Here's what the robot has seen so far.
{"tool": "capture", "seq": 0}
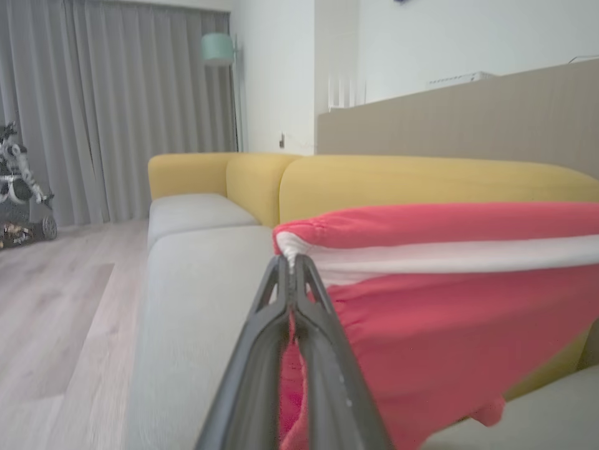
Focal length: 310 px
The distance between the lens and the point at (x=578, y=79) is 0.65m.
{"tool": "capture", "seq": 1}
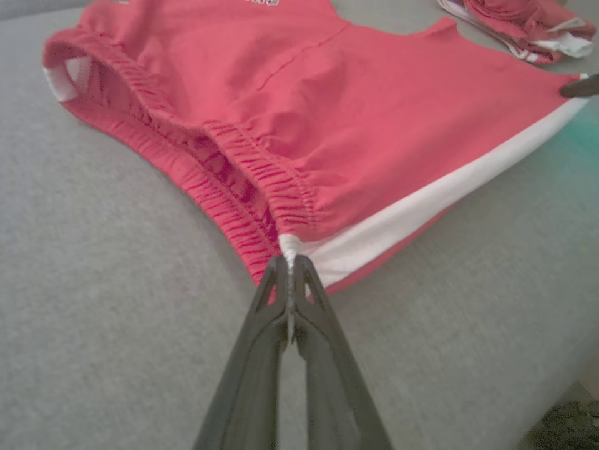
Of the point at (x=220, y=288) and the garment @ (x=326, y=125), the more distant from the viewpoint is the garment @ (x=326, y=125).
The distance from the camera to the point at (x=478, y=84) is 0.25m.
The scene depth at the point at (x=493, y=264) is 0.18m.
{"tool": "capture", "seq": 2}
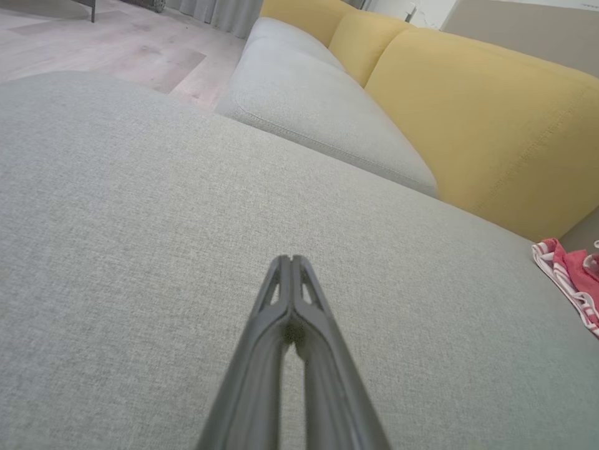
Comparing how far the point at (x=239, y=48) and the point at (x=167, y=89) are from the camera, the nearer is the point at (x=167, y=89).
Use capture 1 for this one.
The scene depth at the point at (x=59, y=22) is 0.25m.
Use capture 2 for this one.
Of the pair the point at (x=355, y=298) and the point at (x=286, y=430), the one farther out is the point at (x=355, y=298).
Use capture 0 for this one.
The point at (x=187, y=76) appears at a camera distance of 3.18m.
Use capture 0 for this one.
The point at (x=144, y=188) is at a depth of 3.20m.
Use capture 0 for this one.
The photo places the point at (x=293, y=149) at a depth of 2.05m.
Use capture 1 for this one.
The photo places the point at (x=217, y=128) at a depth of 0.14m.
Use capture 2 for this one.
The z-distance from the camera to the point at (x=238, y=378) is 0.06m.
